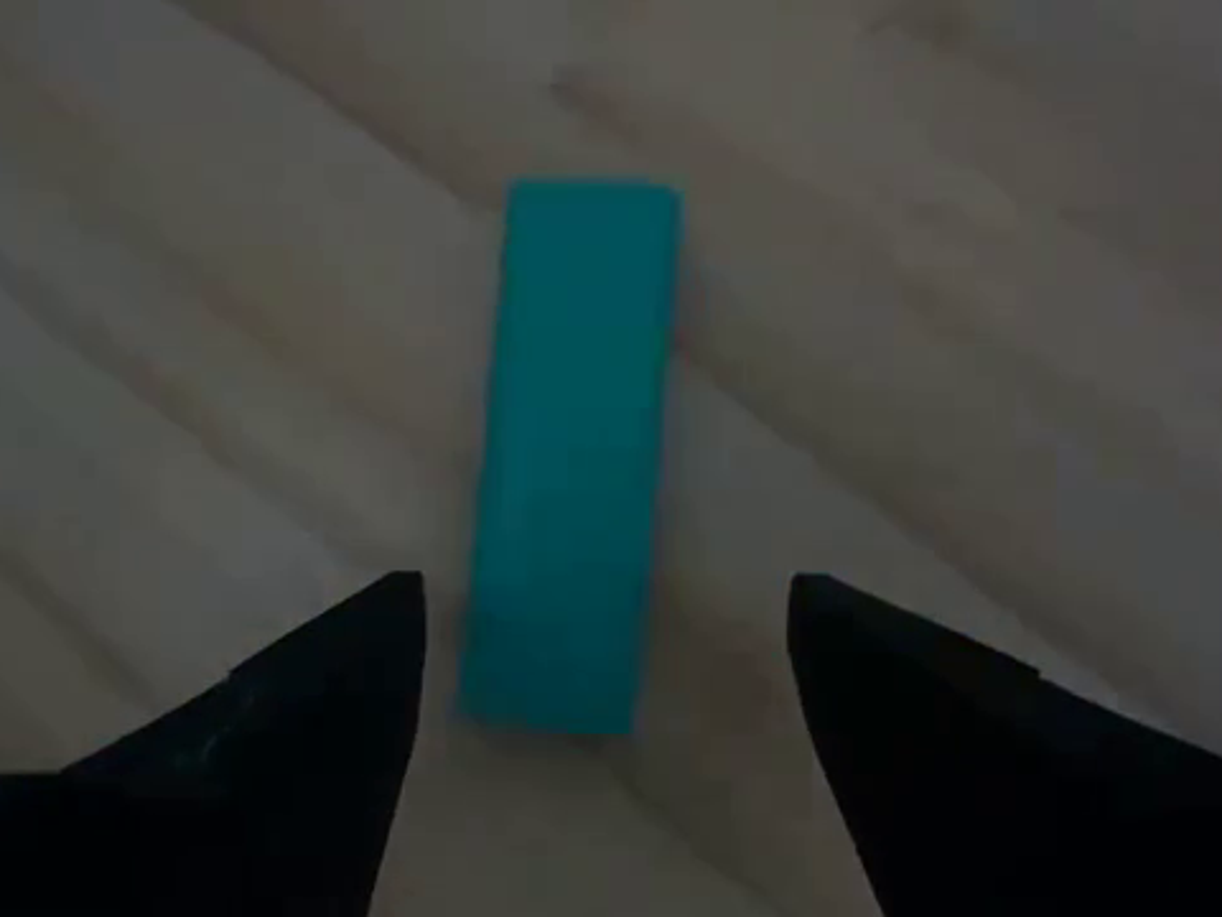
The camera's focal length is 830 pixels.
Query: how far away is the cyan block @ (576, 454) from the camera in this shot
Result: approximately 118 millimeters
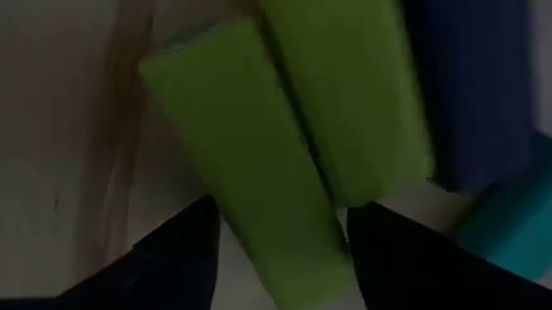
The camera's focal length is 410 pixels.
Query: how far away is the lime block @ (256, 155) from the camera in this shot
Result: approximately 87 millimeters
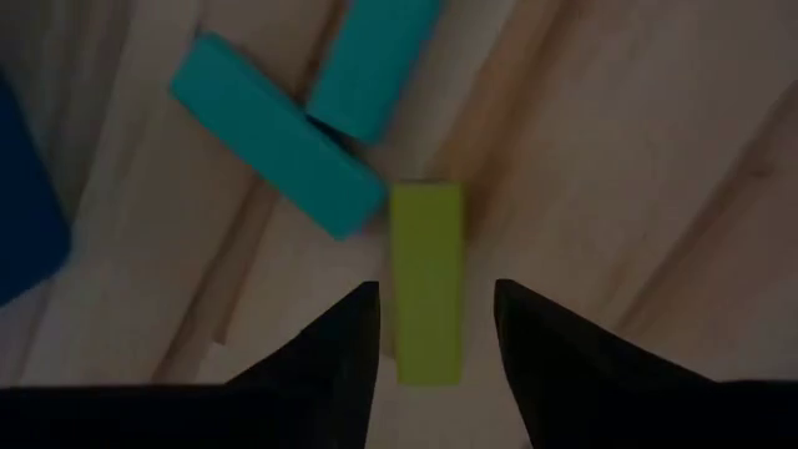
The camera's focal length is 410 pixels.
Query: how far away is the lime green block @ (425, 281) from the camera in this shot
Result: approximately 136 millimeters
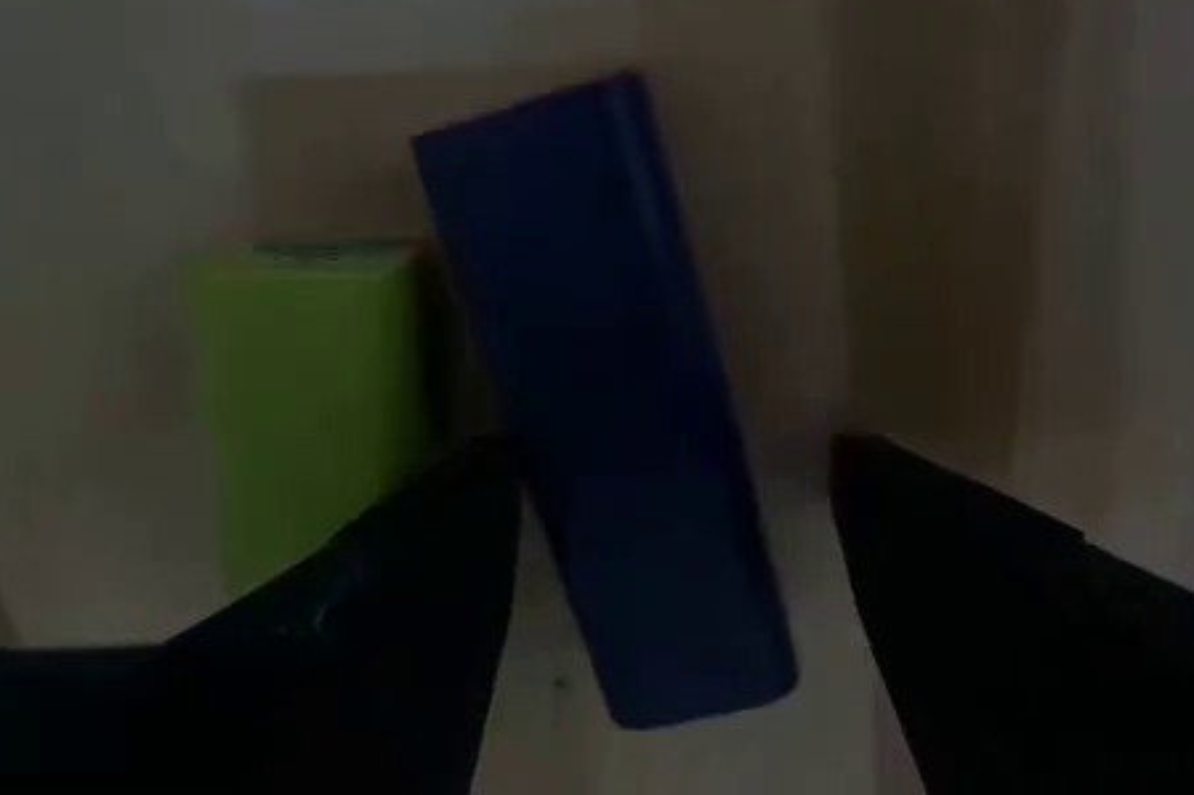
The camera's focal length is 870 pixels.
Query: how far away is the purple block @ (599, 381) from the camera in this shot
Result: approximately 98 millimeters
